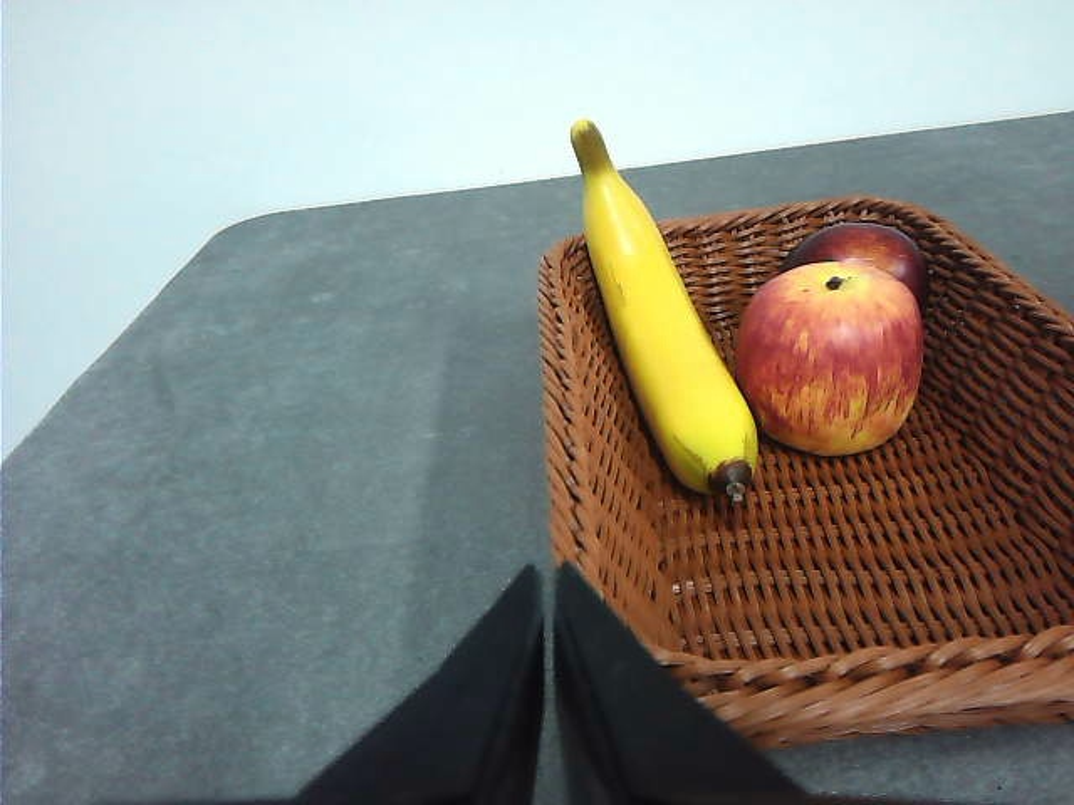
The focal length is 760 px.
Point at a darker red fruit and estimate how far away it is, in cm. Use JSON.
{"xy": [865, 247], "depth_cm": 32.8}
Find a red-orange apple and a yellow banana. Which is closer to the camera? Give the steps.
Red-orange apple: at (831, 356), depth ≈ 27.7 cm
Yellow banana: at (663, 327), depth ≈ 32.2 cm
Compare the depths: 27.7 < 32.2
Closer: red-orange apple
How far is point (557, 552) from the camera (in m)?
0.210
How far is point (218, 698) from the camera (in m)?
0.256
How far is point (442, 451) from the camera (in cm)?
36.1
